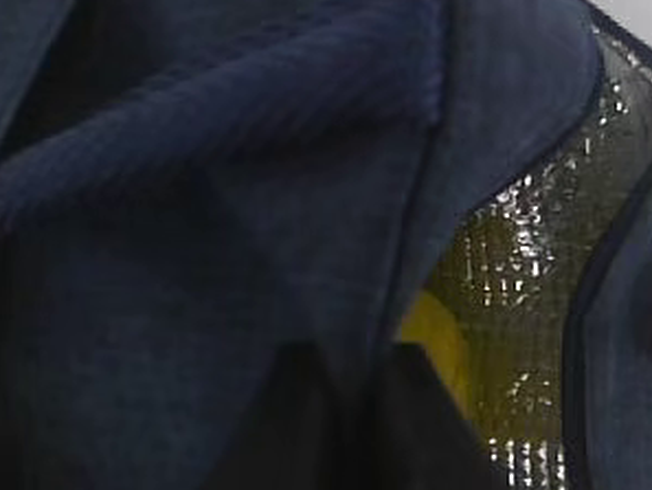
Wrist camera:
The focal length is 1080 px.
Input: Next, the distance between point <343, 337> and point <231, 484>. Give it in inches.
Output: approximately 1.2 inches
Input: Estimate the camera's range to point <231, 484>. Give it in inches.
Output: approximately 3.5 inches
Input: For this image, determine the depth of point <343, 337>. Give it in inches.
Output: approximately 4.6 inches
